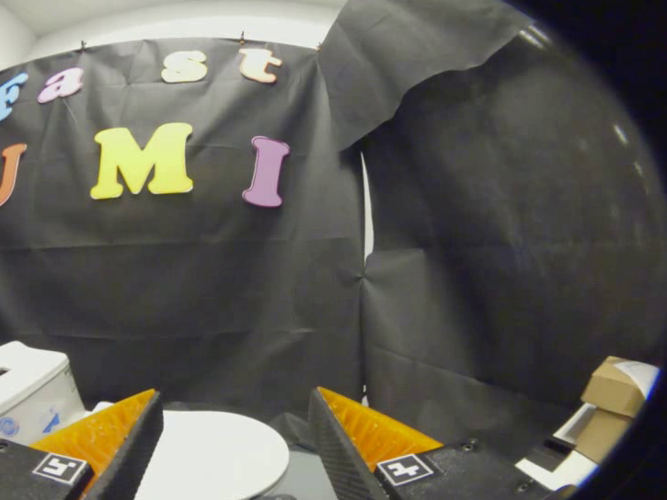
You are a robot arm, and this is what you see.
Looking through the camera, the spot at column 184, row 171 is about 93.9 centimetres away.
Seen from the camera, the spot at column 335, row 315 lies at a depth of 108.7 centimetres.
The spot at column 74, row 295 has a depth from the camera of 76.4 centimetres.
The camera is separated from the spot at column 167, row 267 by 91.8 centimetres.
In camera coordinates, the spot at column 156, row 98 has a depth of 88.5 centimetres.
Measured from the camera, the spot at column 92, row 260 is 79.9 centimetres away.
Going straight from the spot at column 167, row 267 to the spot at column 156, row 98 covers 79.8 centimetres.
